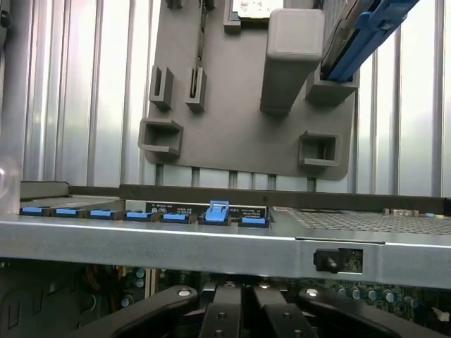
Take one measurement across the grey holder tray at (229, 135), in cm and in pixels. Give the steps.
True span ~ 15.2 cm
Edges: (241, 170), (257, 29)
Span in the image = sqrt((257 - 241)**2 + (170 - 29)**2) = 142 px
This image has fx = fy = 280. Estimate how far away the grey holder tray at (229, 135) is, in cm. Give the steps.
Distance from the camera = focal length * true span / span in the image = 280 * 15.2 / 142 = 30.0 cm
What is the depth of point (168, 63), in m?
0.30
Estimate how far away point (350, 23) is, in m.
0.17
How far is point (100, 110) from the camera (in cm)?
30.8
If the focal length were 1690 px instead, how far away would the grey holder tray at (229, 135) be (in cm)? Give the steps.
Distance from the camera = focal length * true span / span in the image = 1690 * 15.2 / 142 = 180.9 cm
